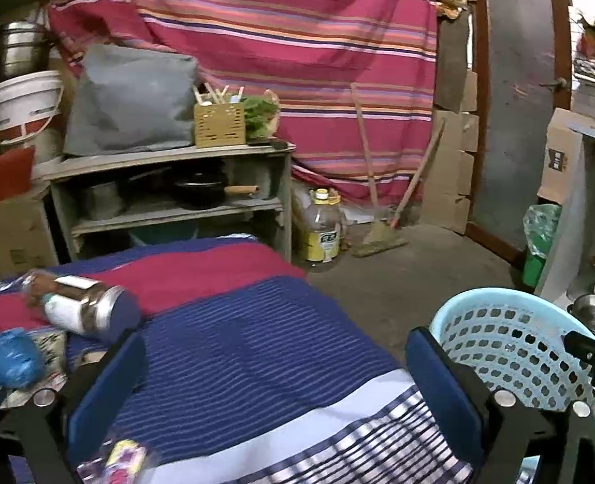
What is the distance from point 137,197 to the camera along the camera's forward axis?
1015 millimetres

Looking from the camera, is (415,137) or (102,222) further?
(415,137)

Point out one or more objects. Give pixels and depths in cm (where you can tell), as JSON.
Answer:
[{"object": "low shelf", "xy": [170, 172], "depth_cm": 97.3}, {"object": "crumpled blue plastic bag", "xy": [2, 369]}, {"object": "yellow-labelled bottle", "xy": [323, 229], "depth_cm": 130.9}, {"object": "cloth-covered table", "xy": [253, 358], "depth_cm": 26.1}, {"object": "blue lid", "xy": [125, 313], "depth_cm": 26.5}, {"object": "broom", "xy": [377, 234], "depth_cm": 155.3}]

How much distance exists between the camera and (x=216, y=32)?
3.364ft

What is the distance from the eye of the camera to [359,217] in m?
1.595

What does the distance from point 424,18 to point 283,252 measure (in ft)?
4.723

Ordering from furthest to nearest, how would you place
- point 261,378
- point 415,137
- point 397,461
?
point 415,137, point 261,378, point 397,461

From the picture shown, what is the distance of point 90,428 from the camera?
0.193ft

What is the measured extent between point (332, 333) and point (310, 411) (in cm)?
9.0

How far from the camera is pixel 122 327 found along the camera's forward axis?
10.26 inches

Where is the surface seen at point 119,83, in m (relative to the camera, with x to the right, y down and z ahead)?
(-0.524, -0.478, 0.765)

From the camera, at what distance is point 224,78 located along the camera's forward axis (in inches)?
44.51

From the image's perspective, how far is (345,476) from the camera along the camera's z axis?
6.53 inches

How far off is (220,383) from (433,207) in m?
1.812

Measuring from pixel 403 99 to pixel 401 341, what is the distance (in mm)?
1188

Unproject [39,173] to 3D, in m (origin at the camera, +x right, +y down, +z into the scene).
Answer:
(-0.814, -0.222, 0.757)

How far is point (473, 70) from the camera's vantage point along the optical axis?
54.28 inches

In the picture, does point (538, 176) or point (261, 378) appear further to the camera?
point (538, 176)
